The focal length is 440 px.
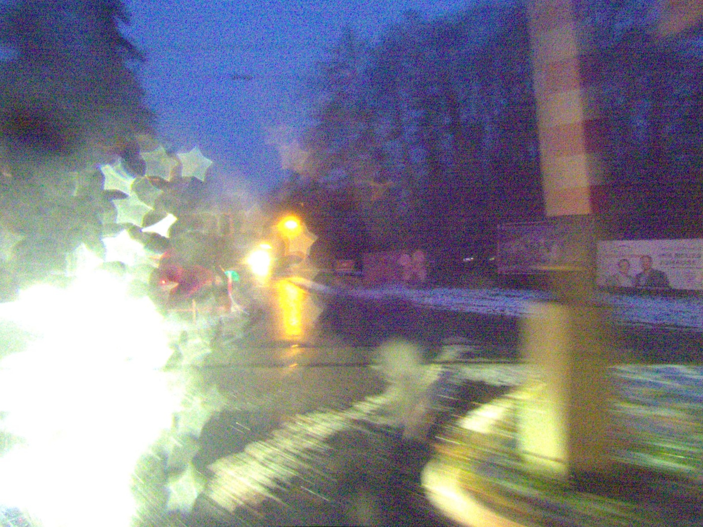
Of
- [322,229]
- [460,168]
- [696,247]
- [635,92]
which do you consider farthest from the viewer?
[322,229]

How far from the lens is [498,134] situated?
3116 millimetres

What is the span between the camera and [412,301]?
16.3 meters

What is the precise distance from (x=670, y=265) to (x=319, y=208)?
42121 mm

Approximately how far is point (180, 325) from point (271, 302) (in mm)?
7528

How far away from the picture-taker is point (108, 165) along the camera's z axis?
81.1 feet

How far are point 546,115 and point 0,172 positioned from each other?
47.5ft

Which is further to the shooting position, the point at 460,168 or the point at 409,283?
the point at 460,168

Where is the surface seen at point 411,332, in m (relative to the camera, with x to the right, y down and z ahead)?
(1.30, 1.47, 9.69)

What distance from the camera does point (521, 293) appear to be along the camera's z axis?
662 inches

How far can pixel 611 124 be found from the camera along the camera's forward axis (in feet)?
8.80

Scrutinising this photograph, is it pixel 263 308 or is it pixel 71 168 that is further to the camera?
pixel 71 168

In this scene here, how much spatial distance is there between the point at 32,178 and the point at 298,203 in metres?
37.2

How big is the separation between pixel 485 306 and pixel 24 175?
2155cm

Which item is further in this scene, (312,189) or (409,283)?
(312,189)

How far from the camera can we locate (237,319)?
11631 millimetres

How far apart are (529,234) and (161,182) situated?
20.7 meters

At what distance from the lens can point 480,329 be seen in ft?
32.9

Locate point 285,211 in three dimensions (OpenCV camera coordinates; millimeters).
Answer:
(-8450, -6508, 55956)

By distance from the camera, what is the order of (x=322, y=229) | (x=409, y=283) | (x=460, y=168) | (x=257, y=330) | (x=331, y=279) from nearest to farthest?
1. (x=257, y=330)
2. (x=409, y=283)
3. (x=331, y=279)
4. (x=460, y=168)
5. (x=322, y=229)

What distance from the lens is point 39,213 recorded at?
20.0 m

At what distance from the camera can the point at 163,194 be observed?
969 inches

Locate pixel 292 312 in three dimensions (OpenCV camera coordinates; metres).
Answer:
(-1.93, 1.53, 14.12)
